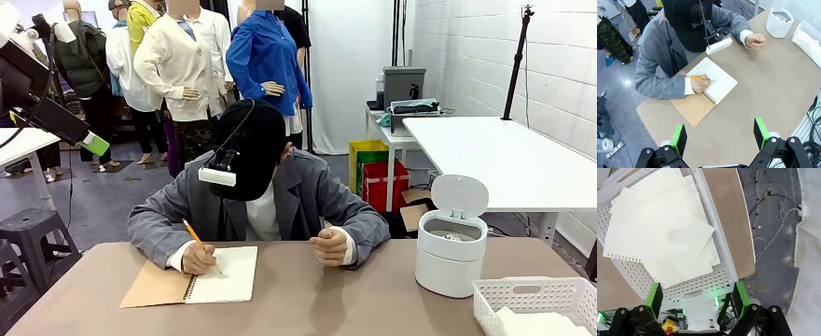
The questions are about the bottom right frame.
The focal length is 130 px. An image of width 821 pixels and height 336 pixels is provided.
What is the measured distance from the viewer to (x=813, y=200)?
84.1 centimetres

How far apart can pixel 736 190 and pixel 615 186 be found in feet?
0.769

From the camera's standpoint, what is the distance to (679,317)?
0.575m

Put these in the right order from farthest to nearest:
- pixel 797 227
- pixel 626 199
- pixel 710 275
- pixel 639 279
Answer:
1. pixel 797 227
2. pixel 710 275
3. pixel 639 279
4. pixel 626 199

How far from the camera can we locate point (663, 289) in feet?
1.063

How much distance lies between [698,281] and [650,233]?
16.1 centimetres

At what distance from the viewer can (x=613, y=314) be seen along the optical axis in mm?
603

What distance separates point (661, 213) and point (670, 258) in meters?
0.103

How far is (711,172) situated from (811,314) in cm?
201.5

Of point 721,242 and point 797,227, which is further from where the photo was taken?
point 797,227

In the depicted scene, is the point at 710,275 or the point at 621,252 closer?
the point at 621,252

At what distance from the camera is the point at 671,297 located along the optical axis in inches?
11.55

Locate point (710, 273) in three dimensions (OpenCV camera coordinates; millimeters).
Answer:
(2, 47, 315)

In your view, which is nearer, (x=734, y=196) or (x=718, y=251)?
(x=734, y=196)

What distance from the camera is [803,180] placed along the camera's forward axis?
85.9cm

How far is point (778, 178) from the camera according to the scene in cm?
98.5

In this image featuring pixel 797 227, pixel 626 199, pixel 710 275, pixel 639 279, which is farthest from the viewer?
pixel 797 227

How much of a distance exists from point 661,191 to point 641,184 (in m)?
0.046

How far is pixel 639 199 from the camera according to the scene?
21.0cm

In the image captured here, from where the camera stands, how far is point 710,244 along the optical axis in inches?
10.93

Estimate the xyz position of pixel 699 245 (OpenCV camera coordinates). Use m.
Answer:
(-0.022, -0.020, 0.275)

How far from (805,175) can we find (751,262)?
122.1cm

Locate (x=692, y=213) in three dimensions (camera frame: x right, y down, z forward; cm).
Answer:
(-3.2, -8.2, 24.0)
